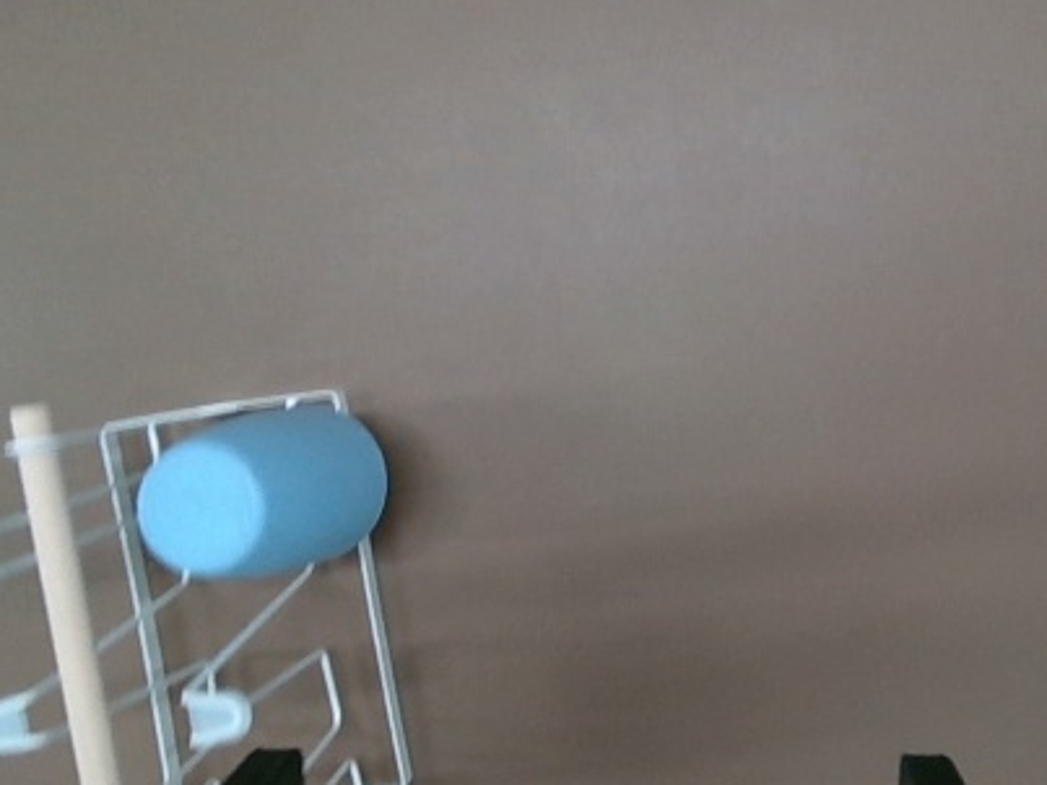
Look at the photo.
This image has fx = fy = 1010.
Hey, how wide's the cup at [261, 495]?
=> About 7.3 centimeters.
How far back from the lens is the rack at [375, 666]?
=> About 55.8 centimeters.
